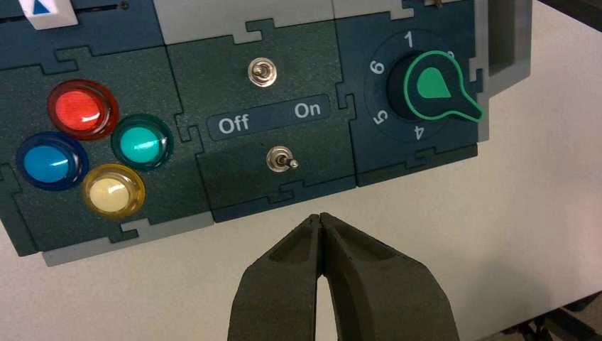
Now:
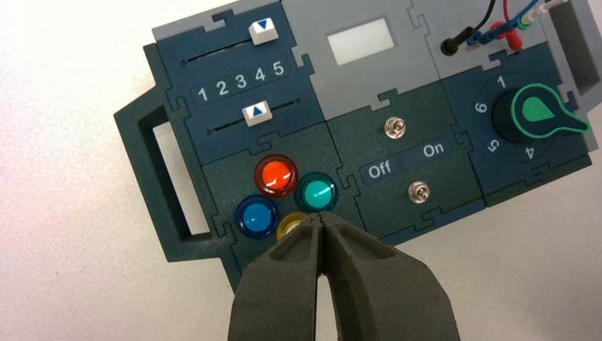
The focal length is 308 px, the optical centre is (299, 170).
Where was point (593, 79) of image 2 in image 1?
[509, 59]
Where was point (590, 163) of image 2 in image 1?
[476, 153]
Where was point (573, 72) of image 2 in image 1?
[490, 47]
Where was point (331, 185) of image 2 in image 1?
[161, 136]
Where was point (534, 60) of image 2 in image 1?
[453, 21]
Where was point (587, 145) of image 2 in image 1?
[478, 134]
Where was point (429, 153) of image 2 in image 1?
[301, 114]
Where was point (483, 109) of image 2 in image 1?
[379, 70]
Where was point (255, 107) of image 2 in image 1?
[36, 0]
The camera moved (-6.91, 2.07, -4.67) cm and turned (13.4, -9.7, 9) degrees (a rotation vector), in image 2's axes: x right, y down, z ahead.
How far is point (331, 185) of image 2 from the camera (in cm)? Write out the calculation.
In image 1: (161, 136)
Lens distortion: small
With the camera's turn undone = (161, 136) rotated by (-13.4, 9.7, -9) degrees = (221, 225)
Disparity in x = 221 - 331 = -110 px
Pixels from centre = 221 - 299 = -78 px
Depth = (focal length * move right - pixels from centre * move ahead) / disparity = (308 * (-6.91) - (-78) * (-4.67)) / (-110) = (-2128.28 - 364.26) / (-110) = -2492.54 / (-110) = 22.7 cm
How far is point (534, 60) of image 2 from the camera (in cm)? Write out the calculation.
In image 1: (453, 21)
Lens distortion: small
With the camera's turn undone = (453, 21) rotated by (-13.4, 9.7, -9) degrees = (485, 67)
Disparity in x = 485 - 534 = -49 px
Pixels from centre = 485 - 299 = 186 px
Depth = (focal length * move right - pixels from centre * move ahead) / disparity = (308 * (-6.91) - 186 * (-4.67)) / (-49) = (-2128.28 - (-868.62)) / (-49) = -1259.66 / (-49) = 25.7 cm
